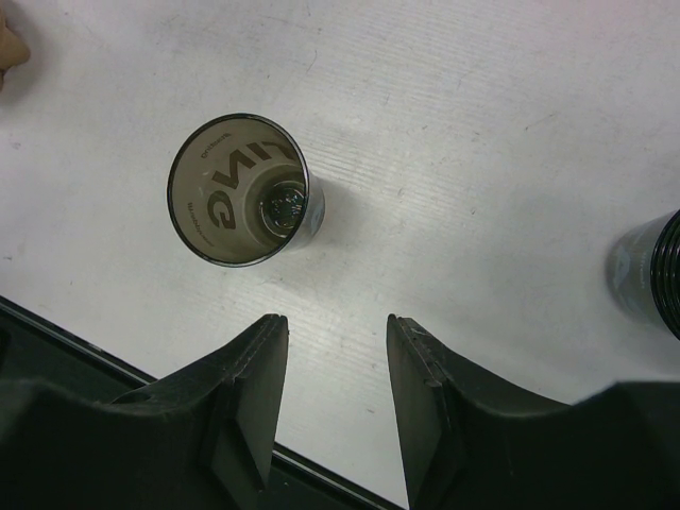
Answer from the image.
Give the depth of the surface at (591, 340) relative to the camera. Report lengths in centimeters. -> Approx. 28.1 cm
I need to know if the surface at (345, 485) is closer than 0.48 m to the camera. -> Yep
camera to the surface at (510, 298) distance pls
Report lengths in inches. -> Approx. 11.5 in
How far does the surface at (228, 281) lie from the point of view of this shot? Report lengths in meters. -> Approx. 0.342 m
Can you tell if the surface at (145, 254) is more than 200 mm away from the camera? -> Yep
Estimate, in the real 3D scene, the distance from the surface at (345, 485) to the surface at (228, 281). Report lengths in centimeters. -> Approx. 18.2 cm
